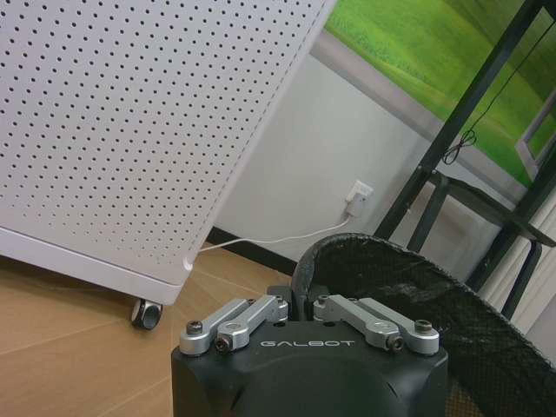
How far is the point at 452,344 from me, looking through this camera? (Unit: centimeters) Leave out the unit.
29.1
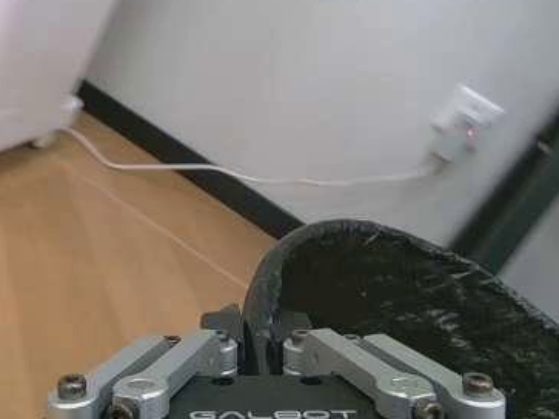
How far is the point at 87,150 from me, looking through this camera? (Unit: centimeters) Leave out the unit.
109.9
